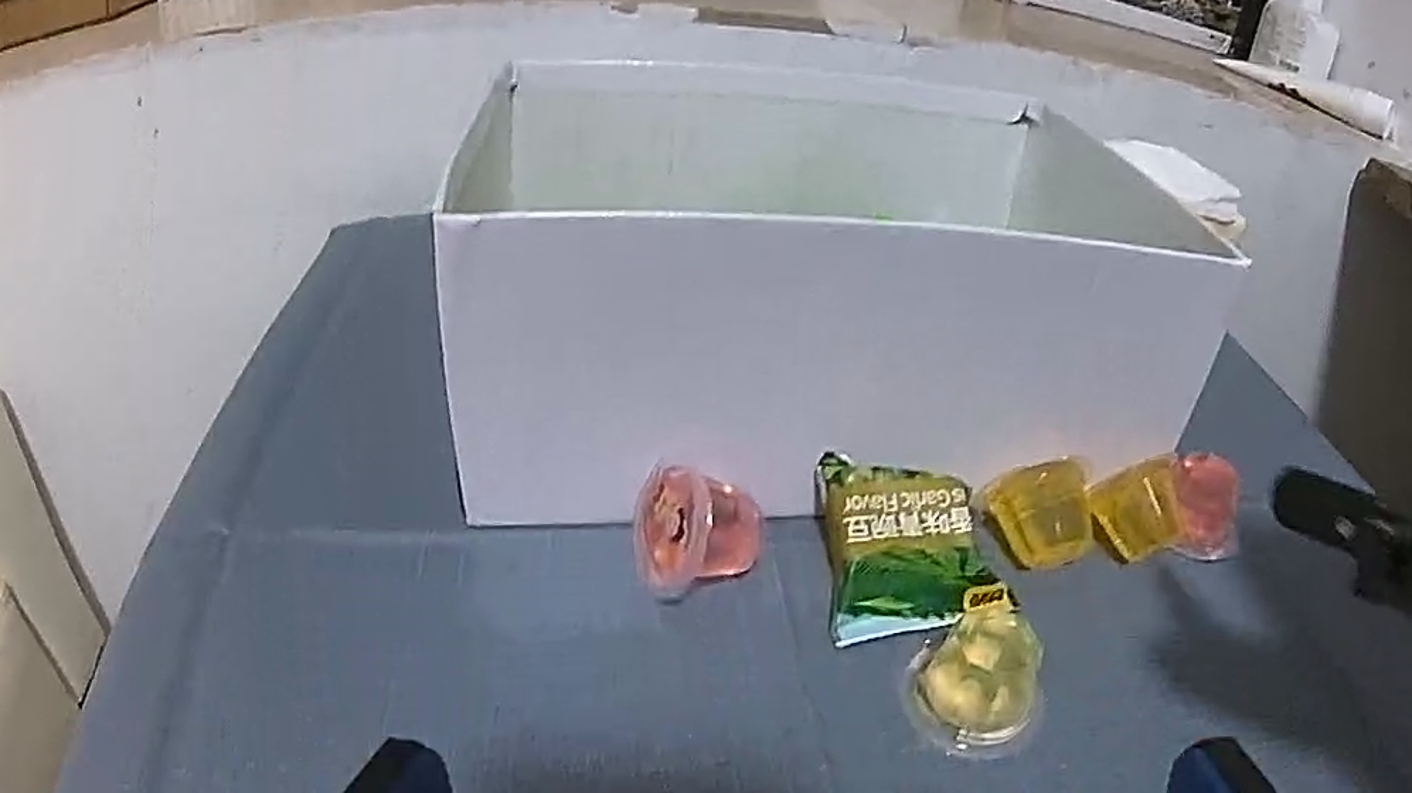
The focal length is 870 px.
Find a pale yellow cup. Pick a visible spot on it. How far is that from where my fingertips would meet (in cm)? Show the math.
Where the fingertips would meet: at (813, 720), depth: about 13.1 cm
Pale yellow cup: at (975, 683), depth: about 26.1 cm
Ahead = object depth - fingertip depth = 26.1 - 13.1 = 13.0 cm
Right of the fingertips: about 4.9 cm
Down from the fingertips: about 2.3 cm
Total distance = sqrt(ahead^2 + right^2 + down^2) = sqrt(13.0^2 + 4.9^2 + 2.3^2) = 14.1 cm
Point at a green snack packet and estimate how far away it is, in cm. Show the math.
Location: (904, 555)
Edges: (899, 467), (916, 630)
Span in the image = sqrt((916 - 899)^2 + (630 - 467)^2) = 164 px
Physical span: about 5.7 cm
Distance from the camera = focal length * physical span / span in the image = 870 * 5.7 / 164 = 30.2 cm
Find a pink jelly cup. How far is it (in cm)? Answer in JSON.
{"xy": [694, 530], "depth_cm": 27.5}
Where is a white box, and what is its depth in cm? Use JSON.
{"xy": [819, 378], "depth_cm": 28.6}
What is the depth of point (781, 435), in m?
0.299
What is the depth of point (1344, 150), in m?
0.644
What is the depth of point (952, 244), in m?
0.261
